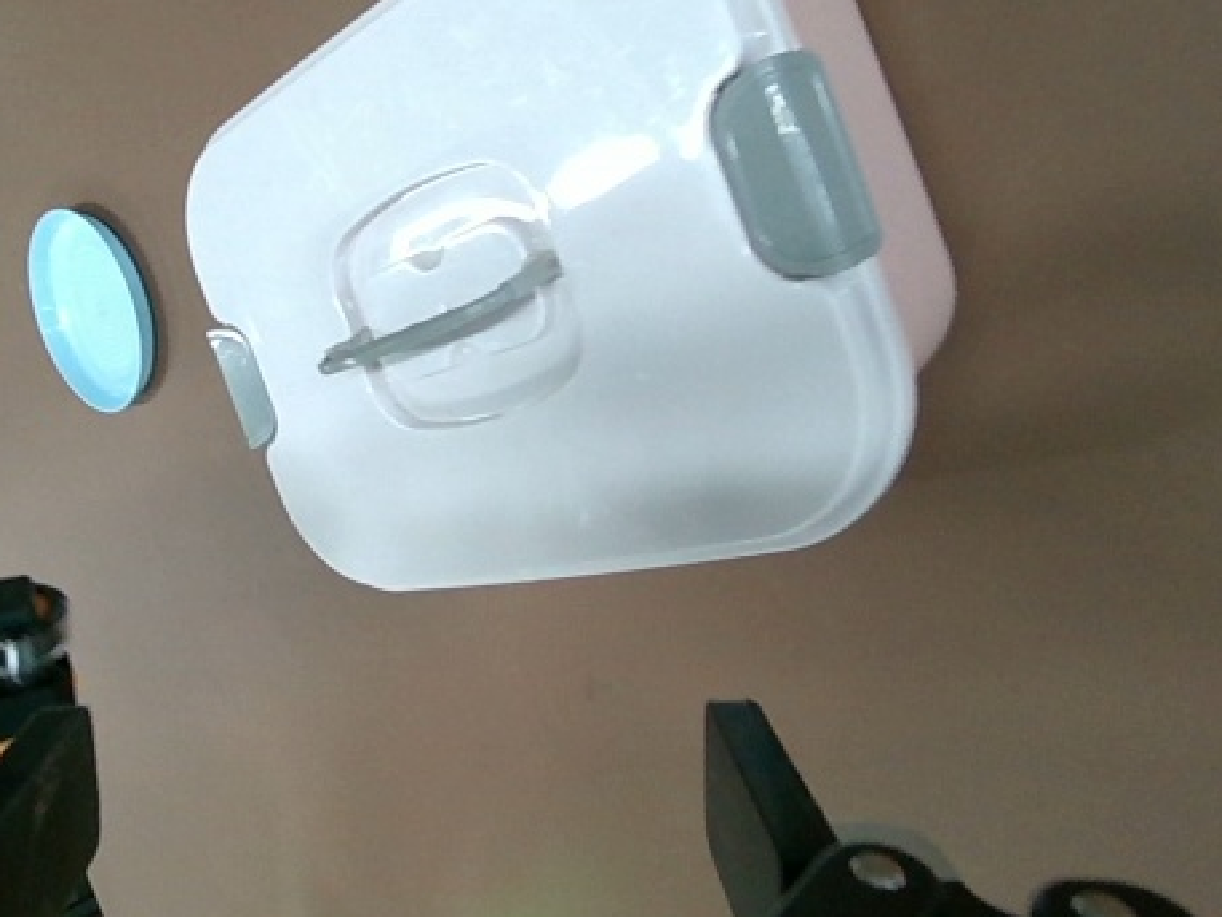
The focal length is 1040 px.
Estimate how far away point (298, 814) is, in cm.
93.3
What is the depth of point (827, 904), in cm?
9.9
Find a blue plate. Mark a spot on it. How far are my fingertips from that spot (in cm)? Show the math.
Where the fingertips would meet: at (401, 723), depth ≈ 16.4 cm
Blue plate: at (92, 303), depth ≈ 91.1 cm
Ahead = object depth − fingertip depth = 91.1 − 16.4 = 74.7 cm
Right of the fingertips ≈ -32.2 cm
Down from the fingertips ≈ -9.8 cm
Straight-line distance = √(ahead² + right² + down²) = √(74.7² + (-32.2)² + (-9.8)²) = 81.9 cm
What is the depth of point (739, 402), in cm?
33.8
